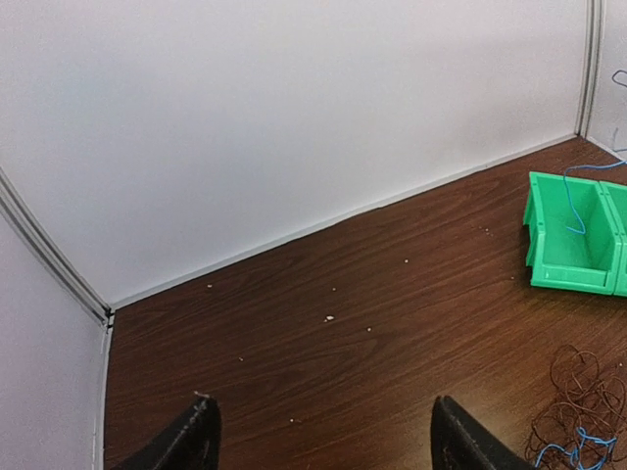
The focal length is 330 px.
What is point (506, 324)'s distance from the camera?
1.152 feet

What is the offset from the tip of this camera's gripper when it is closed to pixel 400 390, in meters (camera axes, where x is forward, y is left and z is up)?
(0.235, -0.084, -0.105)

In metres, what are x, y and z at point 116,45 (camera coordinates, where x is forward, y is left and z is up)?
(0.313, 0.265, 0.256)

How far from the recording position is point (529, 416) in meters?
0.265

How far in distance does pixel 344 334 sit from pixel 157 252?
0.346 meters

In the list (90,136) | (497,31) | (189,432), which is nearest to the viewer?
(189,432)

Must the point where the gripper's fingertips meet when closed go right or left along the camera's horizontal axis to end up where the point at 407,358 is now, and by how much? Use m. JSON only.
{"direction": "right", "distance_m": 0.097}

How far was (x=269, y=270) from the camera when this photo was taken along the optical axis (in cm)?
50.9

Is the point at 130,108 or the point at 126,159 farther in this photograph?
the point at 126,159

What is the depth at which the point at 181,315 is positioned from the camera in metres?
0.476

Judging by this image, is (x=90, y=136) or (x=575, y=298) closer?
(x=575, y=298)

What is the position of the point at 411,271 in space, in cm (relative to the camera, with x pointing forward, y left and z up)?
(44.7, -12.6, -3.7)

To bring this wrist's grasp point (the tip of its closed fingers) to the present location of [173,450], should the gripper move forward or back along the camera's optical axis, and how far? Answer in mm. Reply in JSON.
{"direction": "back", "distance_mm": 31}

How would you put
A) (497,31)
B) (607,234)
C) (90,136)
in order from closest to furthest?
(607,234) < (90,136) < (497,31)

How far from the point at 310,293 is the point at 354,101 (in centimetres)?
29.5

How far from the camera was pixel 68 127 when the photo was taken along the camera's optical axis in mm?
349

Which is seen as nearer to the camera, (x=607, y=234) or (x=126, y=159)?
(x=607, y=234)

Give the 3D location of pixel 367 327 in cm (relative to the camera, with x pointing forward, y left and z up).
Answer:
(39.8, -5.7, -10.2)

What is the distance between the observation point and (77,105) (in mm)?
338

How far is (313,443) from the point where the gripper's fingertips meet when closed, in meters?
0.262

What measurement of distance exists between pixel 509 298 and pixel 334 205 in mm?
327

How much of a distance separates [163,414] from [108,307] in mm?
302

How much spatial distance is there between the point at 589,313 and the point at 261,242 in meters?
0.520

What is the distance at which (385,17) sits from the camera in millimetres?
399

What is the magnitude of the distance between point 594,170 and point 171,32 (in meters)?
0.794

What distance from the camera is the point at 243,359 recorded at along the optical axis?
1.304 ft

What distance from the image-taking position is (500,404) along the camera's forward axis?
0.285 m
